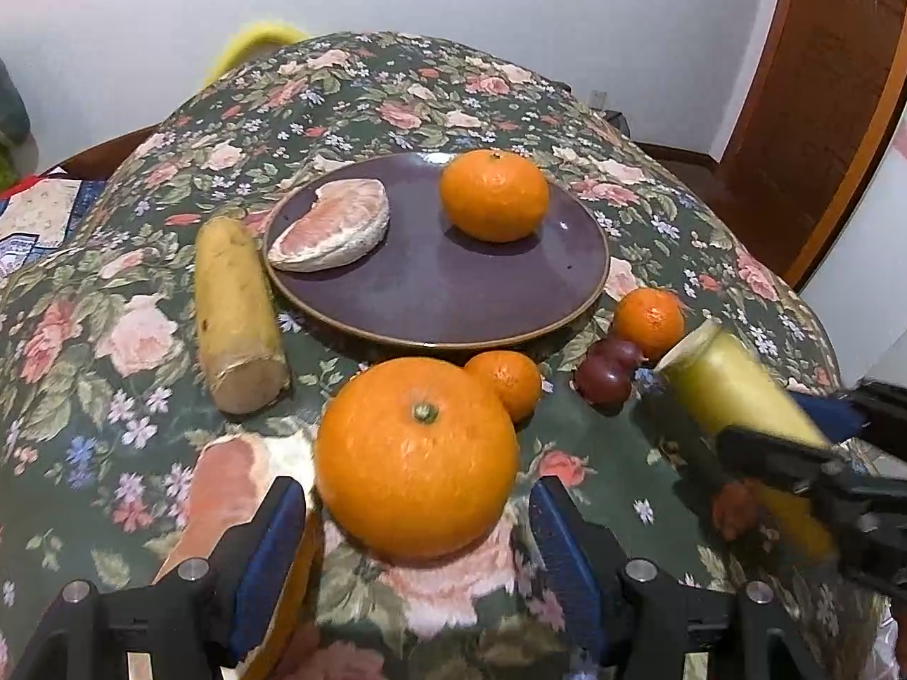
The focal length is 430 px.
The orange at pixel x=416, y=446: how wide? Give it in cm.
Roughly 6.3 cm.
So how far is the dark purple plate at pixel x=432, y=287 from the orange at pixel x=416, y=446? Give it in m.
Roughly 0.122 m.
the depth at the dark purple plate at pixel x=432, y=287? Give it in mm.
Roughly 222 mm.
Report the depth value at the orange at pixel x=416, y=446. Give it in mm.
Roughly 119 mm.
